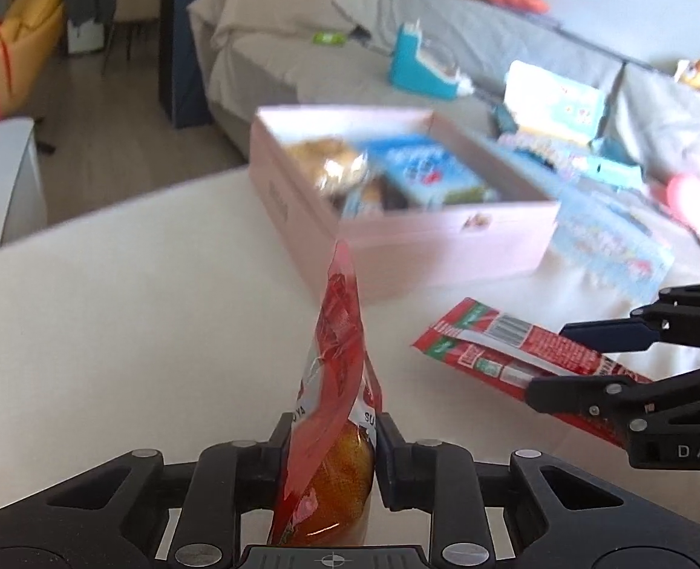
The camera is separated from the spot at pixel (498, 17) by 1.181 m.
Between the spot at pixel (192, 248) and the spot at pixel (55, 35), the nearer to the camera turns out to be the spot at pixel (192, 248).
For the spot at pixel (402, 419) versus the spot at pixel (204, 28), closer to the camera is the spot at pixel (402, 419).
